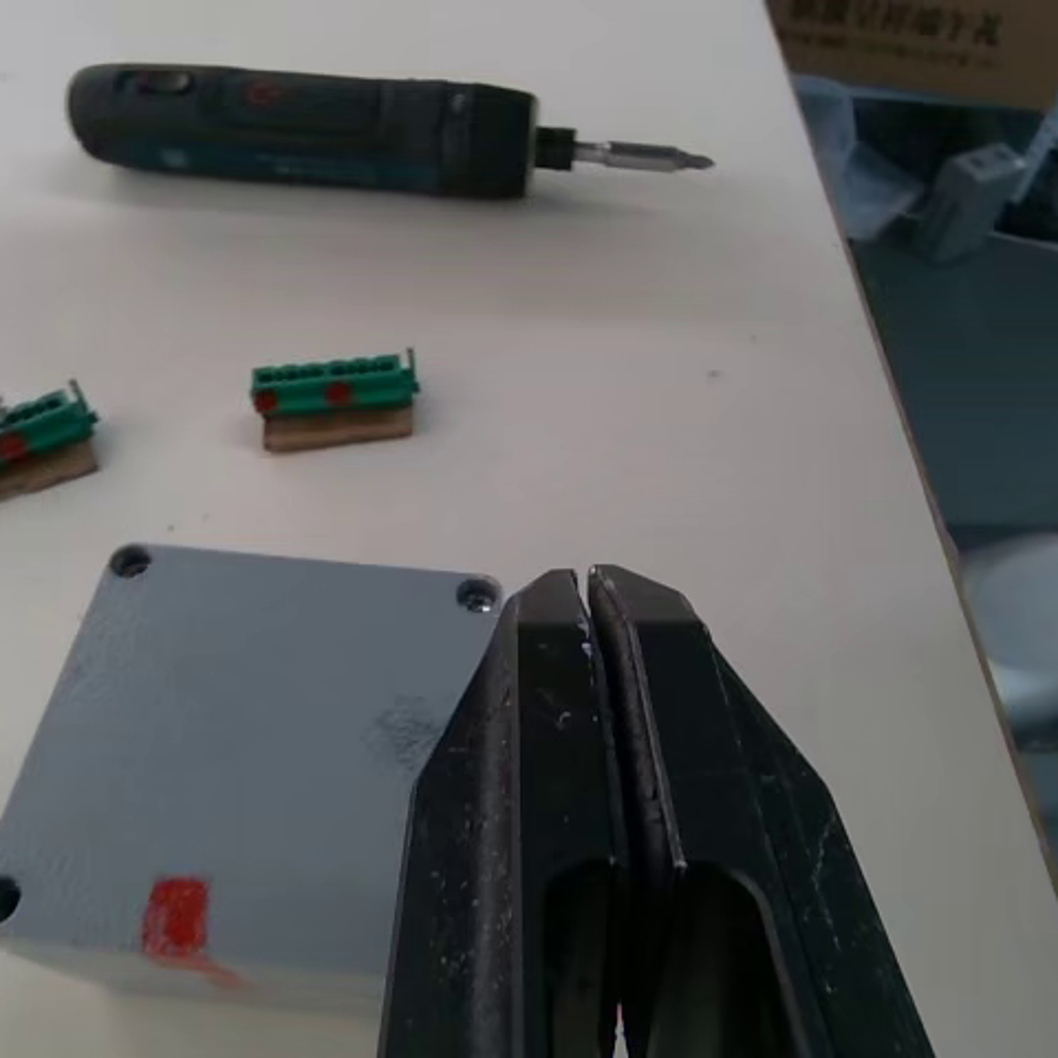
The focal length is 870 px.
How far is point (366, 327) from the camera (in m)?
0.287
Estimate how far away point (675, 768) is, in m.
0.063
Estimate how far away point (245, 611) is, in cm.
16.2
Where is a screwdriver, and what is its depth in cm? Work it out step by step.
Pixel: (428, 137)
Endpoints: (69, 109), (711, 158)
Size in the image = sqrt((711 - 69)^2 + (158 - 109)^2) = 644 px
Physical size: about 23.5 cm
Depth = focal length * physical size / size in the image = 870 * 23.5 / 644 = 31.7 cm
